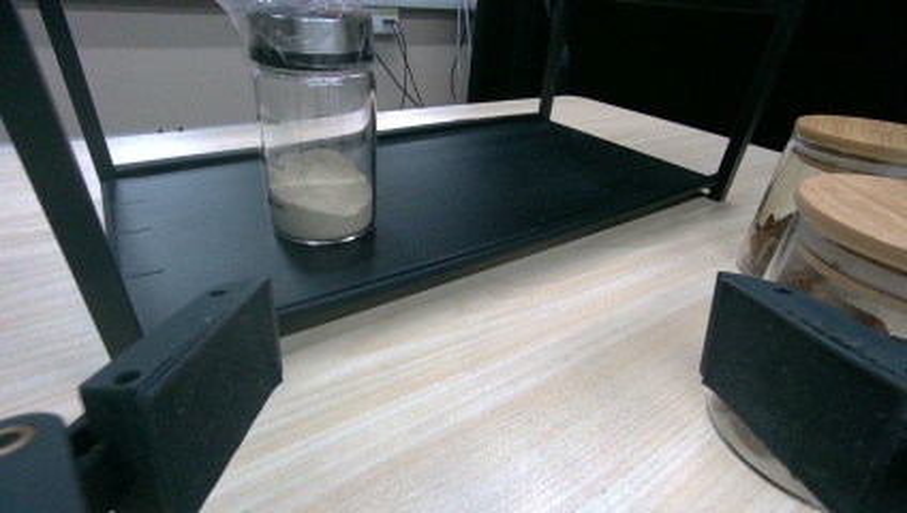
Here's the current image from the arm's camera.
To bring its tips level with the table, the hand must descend 6.9 cm.
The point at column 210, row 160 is 1.7 cm above the table.
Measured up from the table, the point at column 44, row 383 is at 0.0 cm.
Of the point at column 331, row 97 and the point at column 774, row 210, the point at column 331, row 97 is higher.
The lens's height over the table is 13.3 cm.
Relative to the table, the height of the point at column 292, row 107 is 8.1 cm.
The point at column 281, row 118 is 7.5 cm above the table.
